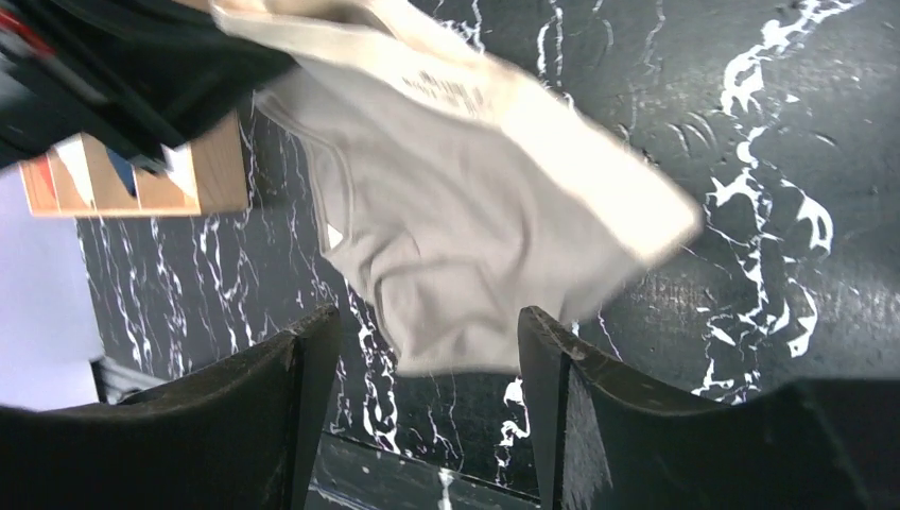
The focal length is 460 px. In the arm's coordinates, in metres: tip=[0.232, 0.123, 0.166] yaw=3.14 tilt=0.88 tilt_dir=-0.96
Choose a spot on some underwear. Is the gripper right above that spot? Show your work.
Underwear: pixel (495, 211)
Spot straight below the gripper: (580, 247)
Error right in the picture: about -0.057 m
Error up in the picture: about 0.019 m
Picture right, in the arm's axes = (cos(yaw), sin(yaw)) = (cos(3.14), sin(3.14)) = (-1.000, 0.002)
Picture up, in the arm's axes = (-sin(yaw), cos(yaw)) = (-0.002, -1.000)
Move = error right * picture right + error up * picture up = -0.057 * (-1.000, 0.002) + 0.019 * (-0.002, -1.000) = (0.057, -0.019) m
Target = tip + move = (0.232, 0.123) + (0.057, -0.019) = (0.289, 0.104) m
Distance to move = sqrt(0.057^2 + (-0.019)^2) = 0.060 m
Lined up (within 0.02 m)? 0.060 >= 0.02, so no
